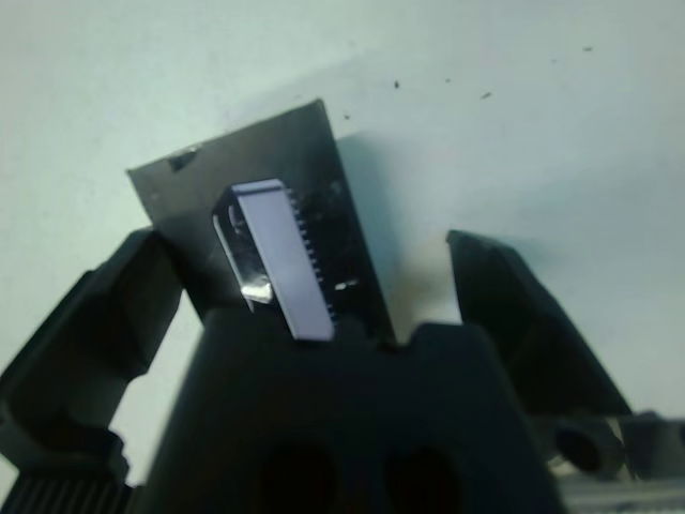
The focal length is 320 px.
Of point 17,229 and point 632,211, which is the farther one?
point 17,229

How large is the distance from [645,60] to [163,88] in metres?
0.181

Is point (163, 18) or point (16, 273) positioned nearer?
point (163, 18)

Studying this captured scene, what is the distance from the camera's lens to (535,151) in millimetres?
113

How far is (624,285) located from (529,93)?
0.078 metres

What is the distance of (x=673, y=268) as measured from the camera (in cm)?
11.1

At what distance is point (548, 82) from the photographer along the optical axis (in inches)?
4.32

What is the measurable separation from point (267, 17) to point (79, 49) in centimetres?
8.5

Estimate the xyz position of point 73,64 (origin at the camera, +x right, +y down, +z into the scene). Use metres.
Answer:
(-0.110, -0.085, 0.135)

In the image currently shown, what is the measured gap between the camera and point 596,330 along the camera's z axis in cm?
11.8

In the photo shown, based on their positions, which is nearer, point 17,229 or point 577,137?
point 577,137

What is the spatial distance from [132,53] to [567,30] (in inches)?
6.58

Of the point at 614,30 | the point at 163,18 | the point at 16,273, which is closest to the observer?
the point at 614,30

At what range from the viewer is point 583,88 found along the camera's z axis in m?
0.108

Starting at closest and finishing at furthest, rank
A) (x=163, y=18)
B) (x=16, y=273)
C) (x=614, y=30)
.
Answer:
(x=614, y=30)
(x=163, y=18)
(x=16, y=273)

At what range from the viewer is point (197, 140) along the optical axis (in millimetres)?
131

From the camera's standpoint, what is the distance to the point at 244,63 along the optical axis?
0.125 metres

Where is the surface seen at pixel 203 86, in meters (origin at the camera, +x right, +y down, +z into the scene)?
(-0.049, -0.070, 0.129)

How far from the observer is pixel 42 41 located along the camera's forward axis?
0.136 metres

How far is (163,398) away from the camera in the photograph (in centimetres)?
15.9

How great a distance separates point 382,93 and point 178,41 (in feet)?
0.282

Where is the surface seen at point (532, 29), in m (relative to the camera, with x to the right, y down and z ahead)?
(0.073, -0.080, 0.108)
